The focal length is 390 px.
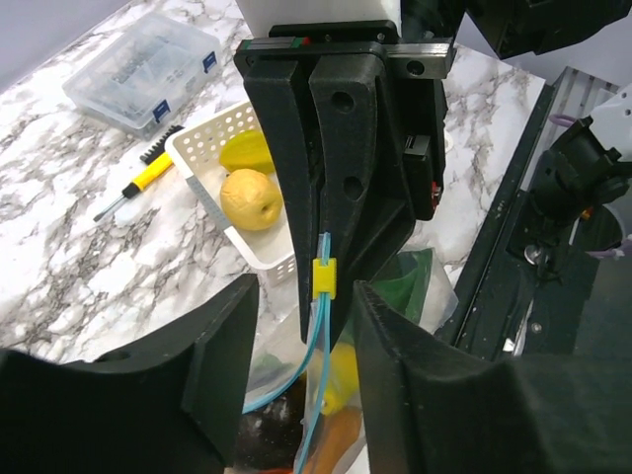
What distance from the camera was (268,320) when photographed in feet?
1.461

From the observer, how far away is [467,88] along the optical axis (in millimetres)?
646

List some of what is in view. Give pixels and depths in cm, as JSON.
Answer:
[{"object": "yellow-handled screwdriver", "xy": [138, 183], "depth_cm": 49.9}, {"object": "slider", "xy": [326, 277], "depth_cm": 15.9}, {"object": "zipper", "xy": [318, 336], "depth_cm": 16.7}]

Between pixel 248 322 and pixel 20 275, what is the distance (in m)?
0.453

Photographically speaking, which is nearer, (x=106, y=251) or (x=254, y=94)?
(x=254, y=94)

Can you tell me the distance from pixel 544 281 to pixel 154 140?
561mm

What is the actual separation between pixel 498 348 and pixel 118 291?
0.448 m

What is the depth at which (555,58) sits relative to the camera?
2.199 ft

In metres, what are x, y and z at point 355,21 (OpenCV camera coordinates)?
(0.013, -0.075, 0.131)

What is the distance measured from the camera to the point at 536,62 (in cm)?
68.1

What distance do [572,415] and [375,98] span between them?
11.0cm

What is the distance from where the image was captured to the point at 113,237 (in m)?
0.479

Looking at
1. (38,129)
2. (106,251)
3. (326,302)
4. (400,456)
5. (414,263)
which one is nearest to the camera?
(400,456)

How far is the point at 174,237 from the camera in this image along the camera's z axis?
1.589 feet

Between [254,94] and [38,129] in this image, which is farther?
[38,129]

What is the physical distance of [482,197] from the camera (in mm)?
545

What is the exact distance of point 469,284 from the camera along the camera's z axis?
483mm

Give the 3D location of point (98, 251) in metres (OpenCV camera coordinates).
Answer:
(-0.269, 0.012, 0.469)
